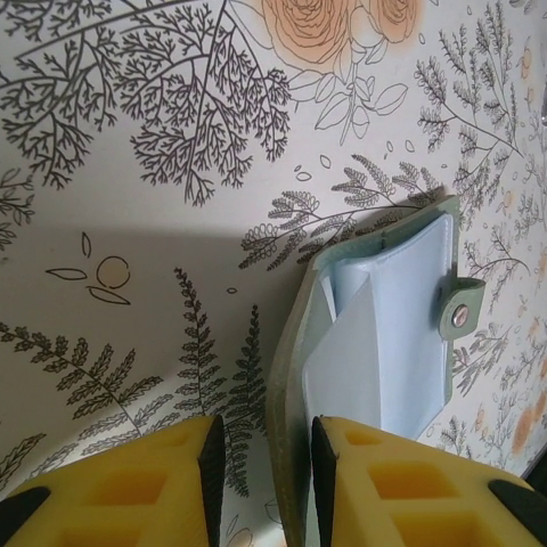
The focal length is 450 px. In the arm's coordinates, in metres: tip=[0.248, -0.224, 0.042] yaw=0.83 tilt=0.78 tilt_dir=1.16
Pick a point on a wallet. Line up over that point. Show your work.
Wallet: pixel (382, 308)
Going straight down, the gripper lands at: (268, 436)
Gap right in the image ≈ 0.070 m
Gap up in the image ≈ 0.009 m
Image right, in the arm's axes = (cos(yaw), sin(yaw)) = (cos(0.83), sin(0.83)) = (0.675, 0.738)
Image up, in the arm's axes = (-sin(yaw), cos(yaw)) = (-0.738, 0.675)
Move = gap right × image right + gap up × image up = 0.070 × (0.675, 0.738) + 0.009 × (-0.738, 0.675) = (0.041, 0.058) m
Goal = tip + move = (0.248, -0.224) + (0.041, 0.058) = (0.289, -0.166) m
Distance to move = √(0.041² + 0.058²) = 0.071 m
Lined up before moving (within 0.02 m)? 0.071 ≥ 0.02, so no
